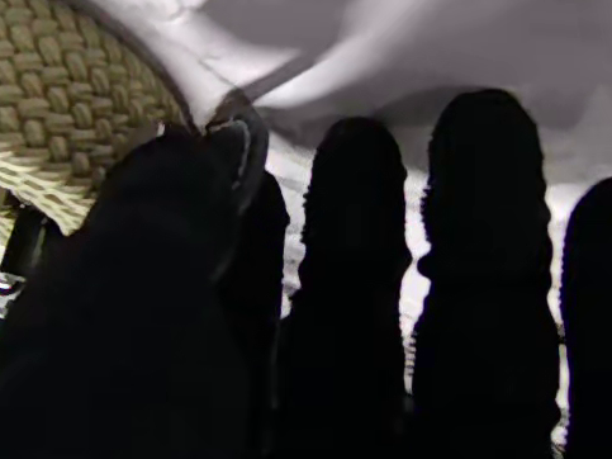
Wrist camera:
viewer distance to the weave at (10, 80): 12 cm
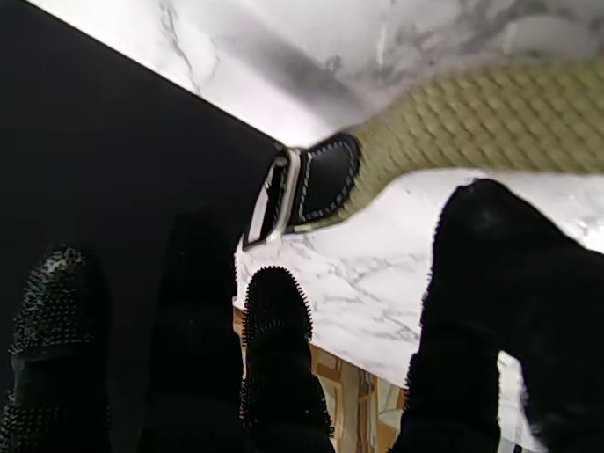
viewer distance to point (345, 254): 30 cm
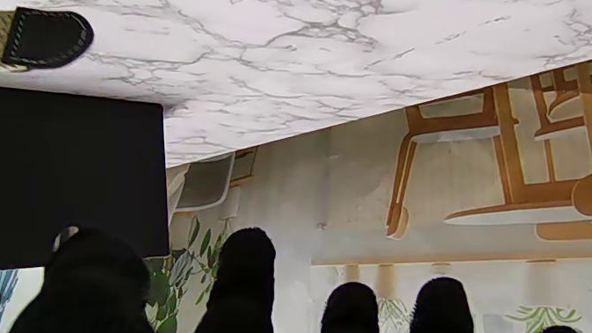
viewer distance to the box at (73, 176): 42 cm
